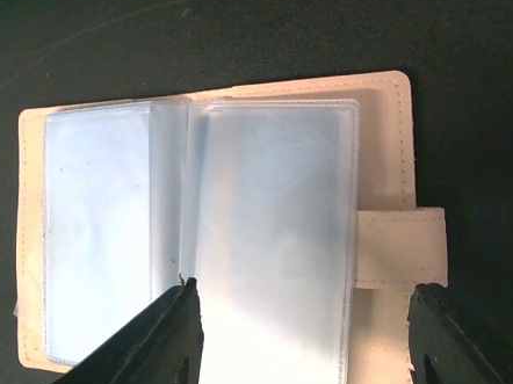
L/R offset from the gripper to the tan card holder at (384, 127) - Right: 24 millimetres
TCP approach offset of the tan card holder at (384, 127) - 54 millimetres
